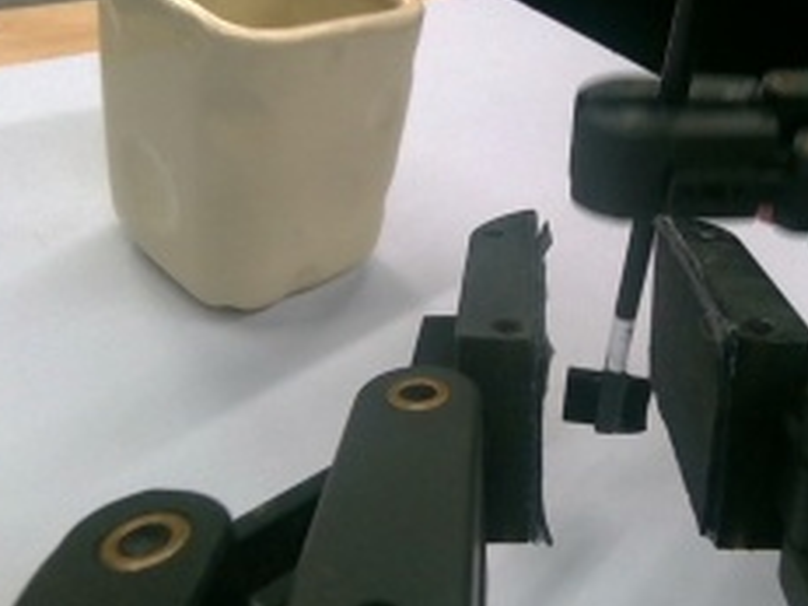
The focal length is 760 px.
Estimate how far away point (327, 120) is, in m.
0.237
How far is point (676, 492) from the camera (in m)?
0.261
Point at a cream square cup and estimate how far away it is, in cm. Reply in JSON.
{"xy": [267, 138], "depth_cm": 22.3}
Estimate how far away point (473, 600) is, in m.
0.051
